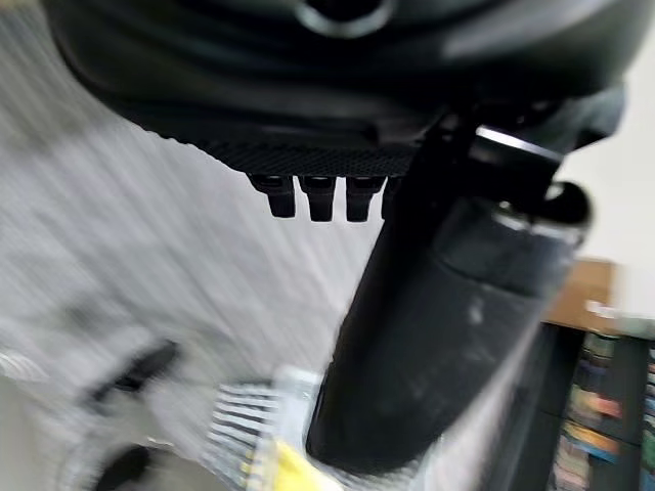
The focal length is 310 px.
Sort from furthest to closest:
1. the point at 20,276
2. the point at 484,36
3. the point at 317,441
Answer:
the point at 20,276, the point at 317,441, the point at 484,36

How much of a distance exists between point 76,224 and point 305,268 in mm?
585

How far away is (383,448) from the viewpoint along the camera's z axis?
0.080 m

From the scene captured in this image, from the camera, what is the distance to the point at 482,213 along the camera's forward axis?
4.8cm

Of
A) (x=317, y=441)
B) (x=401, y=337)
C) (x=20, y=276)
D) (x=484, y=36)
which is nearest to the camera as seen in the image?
(x=484, y=36)

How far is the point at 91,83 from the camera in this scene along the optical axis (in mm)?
47

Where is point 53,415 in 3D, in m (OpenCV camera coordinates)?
(-0.556, 0.299, 0.586)

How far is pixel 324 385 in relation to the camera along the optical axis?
0.085 metres

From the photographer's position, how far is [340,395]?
0.259 feet

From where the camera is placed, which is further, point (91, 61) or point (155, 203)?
point (155, 203)

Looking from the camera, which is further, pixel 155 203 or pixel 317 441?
pixel 155 203

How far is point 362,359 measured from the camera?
7.0 centimetres

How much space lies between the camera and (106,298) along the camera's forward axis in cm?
63.9

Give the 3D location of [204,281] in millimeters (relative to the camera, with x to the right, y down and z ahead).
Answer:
(-348, 55, 775)

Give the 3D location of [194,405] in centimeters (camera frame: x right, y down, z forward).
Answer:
(-37.6, 37.0, 78.6)

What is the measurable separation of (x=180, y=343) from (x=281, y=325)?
0.990 ft

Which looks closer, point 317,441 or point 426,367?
point 426,367

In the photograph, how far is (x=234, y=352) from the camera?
85.8cm

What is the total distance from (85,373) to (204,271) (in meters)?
0.304

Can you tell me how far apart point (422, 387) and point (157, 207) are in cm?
77.1

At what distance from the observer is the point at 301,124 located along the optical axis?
5.0 centimetres

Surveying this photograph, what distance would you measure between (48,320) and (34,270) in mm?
98

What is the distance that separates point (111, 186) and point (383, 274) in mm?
761
